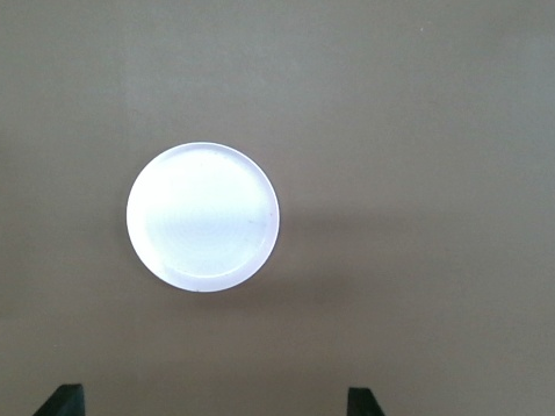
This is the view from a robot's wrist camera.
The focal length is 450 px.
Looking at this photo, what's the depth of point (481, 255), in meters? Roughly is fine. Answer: Somewhere near 0.60 m.
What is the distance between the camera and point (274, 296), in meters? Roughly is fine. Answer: Somewhere near 0.58 m.
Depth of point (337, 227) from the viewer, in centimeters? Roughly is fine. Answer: 58 cm.
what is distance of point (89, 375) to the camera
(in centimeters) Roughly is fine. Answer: It's 58 cm away.
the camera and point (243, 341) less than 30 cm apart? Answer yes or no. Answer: no
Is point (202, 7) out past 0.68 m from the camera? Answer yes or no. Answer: no
